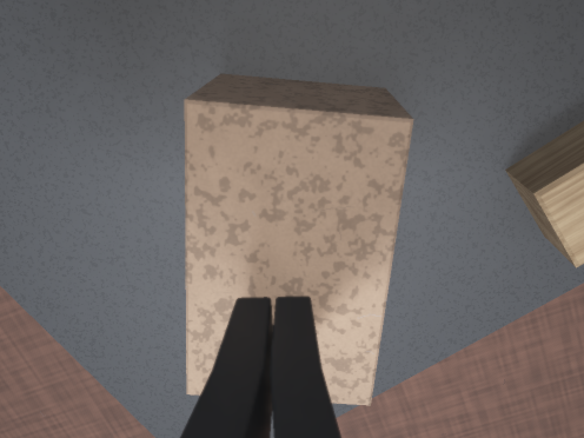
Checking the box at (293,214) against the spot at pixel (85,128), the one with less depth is the box at (293,214).
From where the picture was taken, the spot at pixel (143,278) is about 20.9 centimeters away.
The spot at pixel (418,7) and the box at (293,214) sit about 8.4 centimeters from each other.
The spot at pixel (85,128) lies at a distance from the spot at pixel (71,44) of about 2.7 centimeters.
